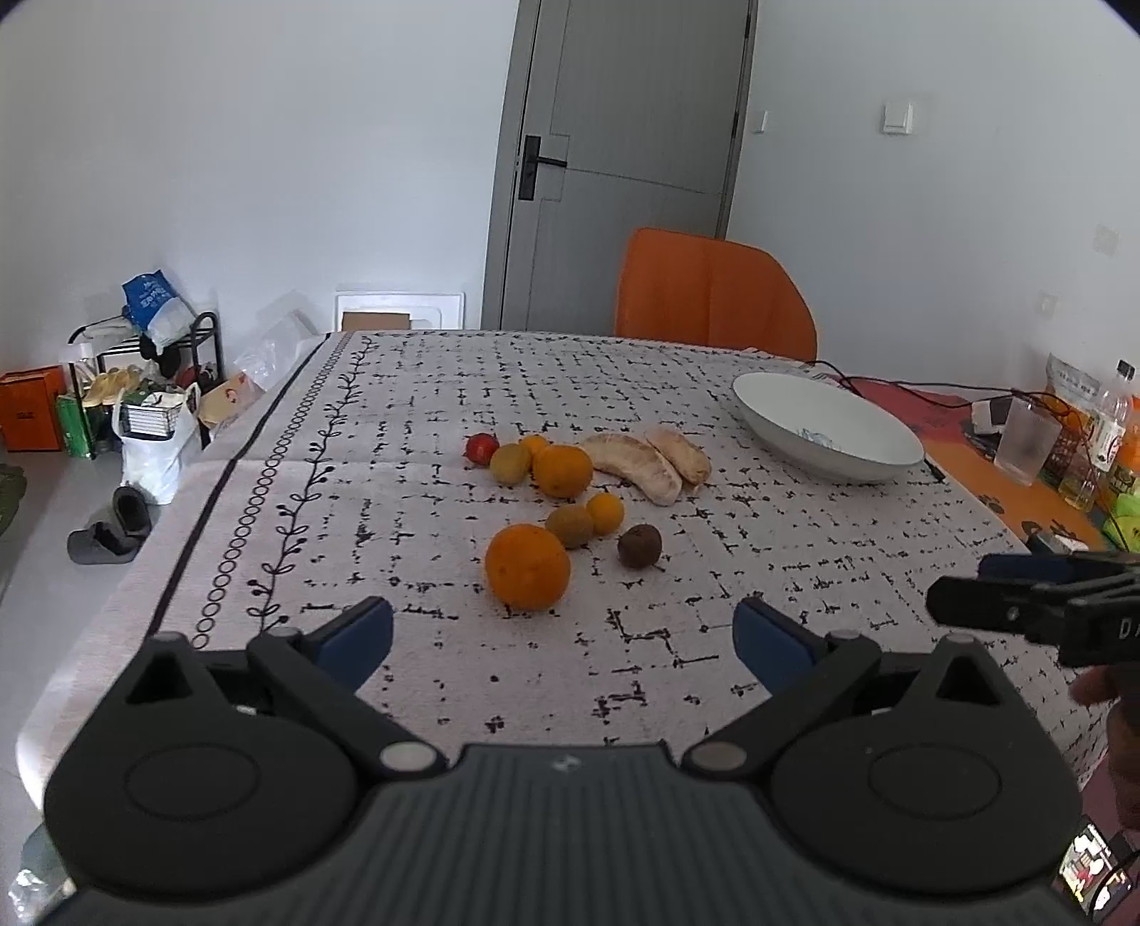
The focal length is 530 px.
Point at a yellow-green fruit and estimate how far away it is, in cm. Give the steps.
Location: (568, 522)
Endpoints: (556, 508), (588, 541)
Apparent span = √((588 − 556)² + (541 − 508)²) = 46 px
True span ≈ 2.6 cm
Depth = focal length × true span ÷ apparent span = 530 × 2.6 ÷ 46 = 30.0 cm
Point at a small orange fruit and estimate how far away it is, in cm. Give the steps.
Location: (528, 564)
Endpoints: (527, 524), (527, 610)
Apparent span = 610 − 524 = 86 px
True span ≈ 4.1 cm
Depth = focal length × true span ÷ apparent span = 530 × 4.1 ÷ 86 = 25.3 cm
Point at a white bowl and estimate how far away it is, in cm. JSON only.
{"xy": [809, 407], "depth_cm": 53.4}
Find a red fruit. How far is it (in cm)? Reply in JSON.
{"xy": [481, 445], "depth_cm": 36.4}
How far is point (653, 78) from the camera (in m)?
1.481
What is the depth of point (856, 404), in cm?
52.5
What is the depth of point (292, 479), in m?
0.323
